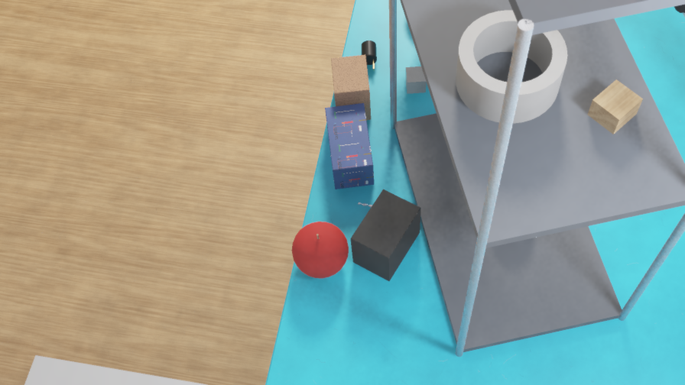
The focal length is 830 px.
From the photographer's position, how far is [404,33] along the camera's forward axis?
1.286 metres

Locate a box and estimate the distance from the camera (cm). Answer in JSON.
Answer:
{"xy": [351, 82], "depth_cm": 115.6}

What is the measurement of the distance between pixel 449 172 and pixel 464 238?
10.3 centimetres

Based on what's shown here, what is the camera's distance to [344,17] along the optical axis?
2.158 metres

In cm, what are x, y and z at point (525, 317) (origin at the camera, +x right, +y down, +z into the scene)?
(22.9, 15.7, 103.9)

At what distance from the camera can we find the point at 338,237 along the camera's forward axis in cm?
105.4

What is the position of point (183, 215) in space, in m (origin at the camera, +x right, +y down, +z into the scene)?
(-0.363, 0.052, 1.899)

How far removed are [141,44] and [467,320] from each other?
1497mm

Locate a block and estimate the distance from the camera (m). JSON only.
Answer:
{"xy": [615, 106], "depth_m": 0.794}

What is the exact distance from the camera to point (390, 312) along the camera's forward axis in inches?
41.92

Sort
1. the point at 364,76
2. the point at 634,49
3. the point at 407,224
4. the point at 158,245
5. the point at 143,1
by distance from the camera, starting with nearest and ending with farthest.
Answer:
the point at 407,224 < the point at 364,76 < the point at 634,49 < the point at 158,245 < the point at 143,1

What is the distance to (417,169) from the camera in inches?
45.41

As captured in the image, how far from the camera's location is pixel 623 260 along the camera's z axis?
1081 millimetres

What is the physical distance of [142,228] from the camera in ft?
6.194

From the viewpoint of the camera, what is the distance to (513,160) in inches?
31.53

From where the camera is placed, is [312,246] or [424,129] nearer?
[312,246]

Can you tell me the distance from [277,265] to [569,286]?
0.882 metres

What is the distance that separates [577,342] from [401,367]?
221 millimetres
